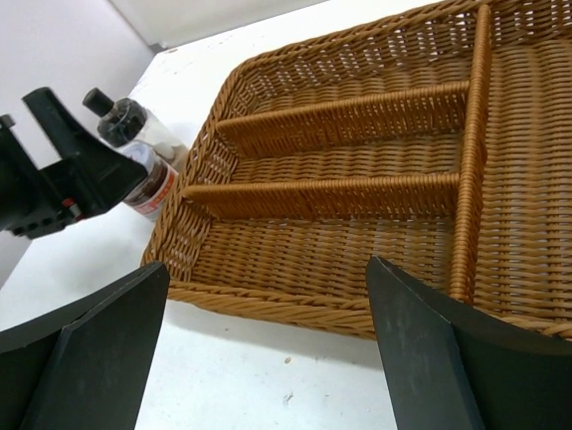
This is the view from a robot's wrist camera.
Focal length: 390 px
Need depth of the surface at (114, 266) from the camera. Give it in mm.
approx. 479 millimeters
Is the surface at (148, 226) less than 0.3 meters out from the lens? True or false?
false
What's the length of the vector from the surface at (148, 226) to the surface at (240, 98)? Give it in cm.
approx. 19.5 centimeters
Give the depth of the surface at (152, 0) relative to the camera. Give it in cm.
approx. 74.0 centimeters
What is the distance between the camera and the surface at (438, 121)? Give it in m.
approx. 0.323 meters
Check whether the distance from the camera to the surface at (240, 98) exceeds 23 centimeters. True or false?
true
